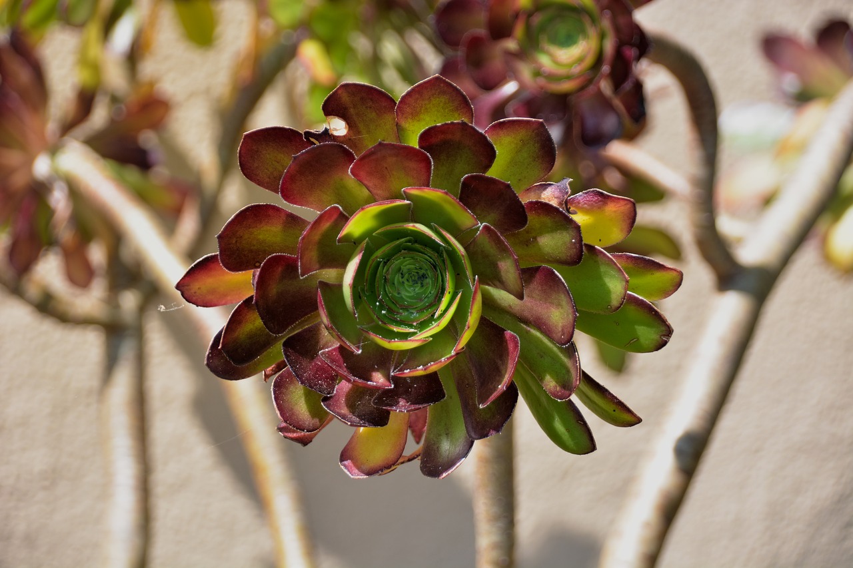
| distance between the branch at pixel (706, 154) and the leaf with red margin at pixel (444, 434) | 7.7 inches |
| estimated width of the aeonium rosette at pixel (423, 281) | 5.7 inches |
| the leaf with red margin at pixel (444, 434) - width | 0.6 inches |
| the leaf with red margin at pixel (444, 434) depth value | 11.4 inches |
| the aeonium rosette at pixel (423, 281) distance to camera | 11.1 inches |
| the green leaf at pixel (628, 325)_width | 0.7 inches |
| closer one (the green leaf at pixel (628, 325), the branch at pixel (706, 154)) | the green leaf |
